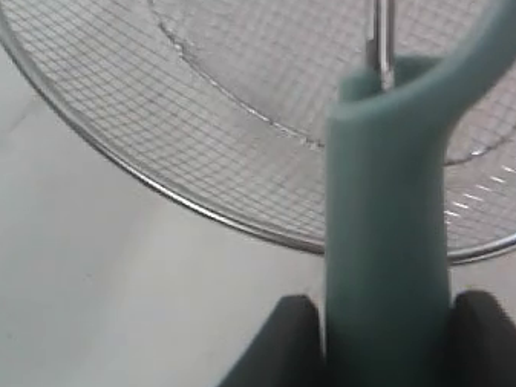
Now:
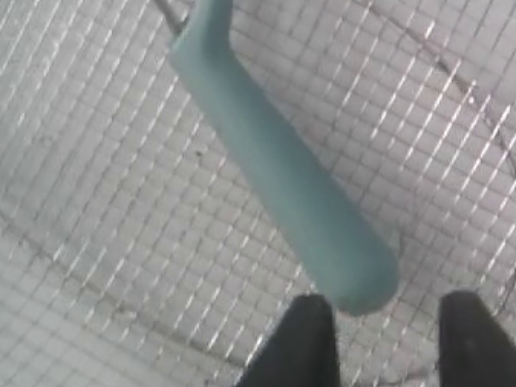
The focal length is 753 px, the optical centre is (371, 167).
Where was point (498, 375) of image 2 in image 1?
on the gripper
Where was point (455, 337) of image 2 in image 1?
on the gripper
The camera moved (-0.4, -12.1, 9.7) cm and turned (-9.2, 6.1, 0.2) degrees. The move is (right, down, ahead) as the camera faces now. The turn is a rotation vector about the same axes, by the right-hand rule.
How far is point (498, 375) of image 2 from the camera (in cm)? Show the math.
Same point in image 1: it moves with the camera, so can't triangulate
Depth by eye ≈ 8.8 cm
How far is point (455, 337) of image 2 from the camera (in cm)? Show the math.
Same point in image 1: it moves with the camera, so can't triangulate
Depth by eye ≈ 9.8 cm
